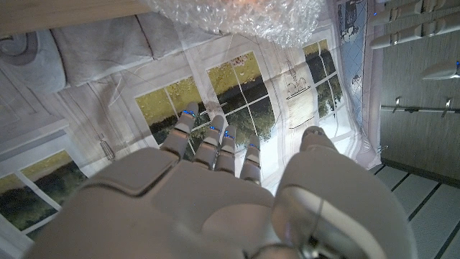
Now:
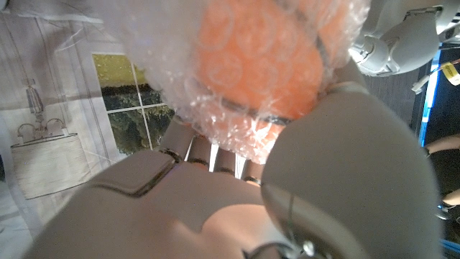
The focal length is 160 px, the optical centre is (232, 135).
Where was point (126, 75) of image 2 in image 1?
[166, 107]
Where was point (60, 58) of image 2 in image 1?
[114, 111]
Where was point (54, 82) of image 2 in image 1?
[116, 132]
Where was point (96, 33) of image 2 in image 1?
[133, 77]
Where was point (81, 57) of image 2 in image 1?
[128, 104]
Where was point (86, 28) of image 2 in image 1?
[124, 76]
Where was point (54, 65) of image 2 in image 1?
[111, 118]
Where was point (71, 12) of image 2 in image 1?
[109, 66]
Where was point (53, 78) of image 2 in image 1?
[114, 129]
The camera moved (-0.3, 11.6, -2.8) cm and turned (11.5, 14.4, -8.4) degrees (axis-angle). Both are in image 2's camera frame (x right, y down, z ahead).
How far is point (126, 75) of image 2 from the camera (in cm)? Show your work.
Same point in image 1: (166, 107)
Lens distortion: small, but non-square pixels can throw off triangulation
Estimated depth ≈ 39.1 cm
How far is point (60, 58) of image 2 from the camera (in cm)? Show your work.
Same point in image 1: (114, 111)
Lens distortion: small, but non-square pixels can throw off triangulation
Estimated depth ≈ 33.2 cm
